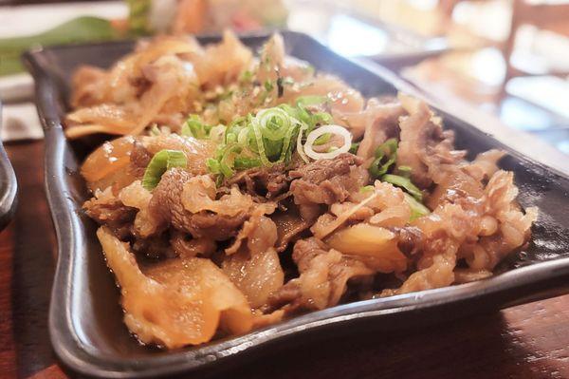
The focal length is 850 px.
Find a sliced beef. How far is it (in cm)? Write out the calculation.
Position in the image: (318, 277)
Edge pixels: (271, 305), (353, 257)
Size in the image = √((353 - 271)² + (305 - 257)²) = 95 px
Actual size ≈ 2.9 cm
Depth = focal length × actual size / size in the image = 850 × 2.9 / 95 = 25.9 cm
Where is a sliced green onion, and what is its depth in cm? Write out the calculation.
Position in the image: (162, 166)
Edge pixels: (142, 182), (180, 151)
Size in the image = √((180 - 142)² + (182 - 151)²) = 49 px
Actual size ≈ 1.8 cm
Depth = focal length × actual size / size in the image = 850 × 1.8 / 49 = 31.2 cm
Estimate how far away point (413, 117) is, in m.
0.32
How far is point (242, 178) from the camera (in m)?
0.29
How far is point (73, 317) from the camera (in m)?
0.23
